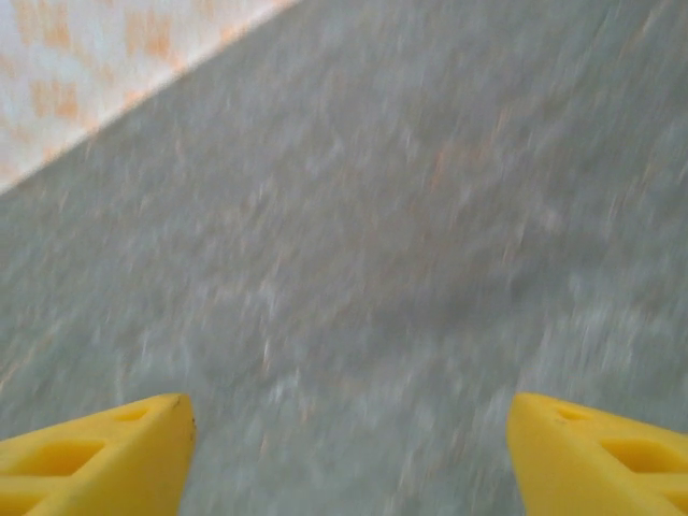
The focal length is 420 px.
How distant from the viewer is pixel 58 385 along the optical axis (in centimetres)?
35.5

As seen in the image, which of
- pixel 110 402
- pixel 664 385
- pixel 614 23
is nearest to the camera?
pixel 664 385

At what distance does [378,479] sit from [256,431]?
85 mm

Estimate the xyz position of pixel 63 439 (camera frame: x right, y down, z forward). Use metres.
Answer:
(-0.049, 0.032, 0.072)

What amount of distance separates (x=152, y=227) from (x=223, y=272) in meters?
0.107

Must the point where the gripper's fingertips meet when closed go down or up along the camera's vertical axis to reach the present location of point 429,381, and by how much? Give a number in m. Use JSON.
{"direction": "down", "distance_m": 0.035}

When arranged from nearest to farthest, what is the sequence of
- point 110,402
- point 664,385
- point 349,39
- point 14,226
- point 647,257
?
point 664,385
point 647,257
point 110,402
point 349,39
point 14,226

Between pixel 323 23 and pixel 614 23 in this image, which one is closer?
pixel 614 23

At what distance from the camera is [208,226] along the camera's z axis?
35.1 centimetres

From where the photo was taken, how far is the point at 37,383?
36.8cm

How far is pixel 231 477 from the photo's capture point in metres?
0.258

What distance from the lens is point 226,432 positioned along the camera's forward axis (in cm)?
27.2

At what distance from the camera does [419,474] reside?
0.216 m

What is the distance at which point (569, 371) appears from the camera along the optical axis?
0.674ft

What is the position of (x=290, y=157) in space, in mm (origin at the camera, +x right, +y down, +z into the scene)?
(-47, -79, 340)

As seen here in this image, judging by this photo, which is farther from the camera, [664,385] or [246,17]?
[246,17]

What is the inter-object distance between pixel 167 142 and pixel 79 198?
126mm

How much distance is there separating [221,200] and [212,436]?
0.185 m

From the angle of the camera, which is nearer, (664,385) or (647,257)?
(664,385)

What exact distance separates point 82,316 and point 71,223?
0.122 m

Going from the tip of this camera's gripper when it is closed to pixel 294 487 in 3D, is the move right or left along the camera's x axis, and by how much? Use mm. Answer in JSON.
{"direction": "left", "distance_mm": 32}

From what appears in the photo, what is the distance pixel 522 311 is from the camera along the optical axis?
225 mm

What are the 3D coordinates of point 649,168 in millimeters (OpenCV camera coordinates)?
(163, -47, 225)

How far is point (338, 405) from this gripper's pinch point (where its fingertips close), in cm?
16.4

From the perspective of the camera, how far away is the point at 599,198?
0.230 meters

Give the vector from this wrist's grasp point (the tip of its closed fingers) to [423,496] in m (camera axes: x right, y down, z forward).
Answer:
(0.037, 0.087, 0.118)

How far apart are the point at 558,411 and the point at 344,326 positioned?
19.0 centimetres
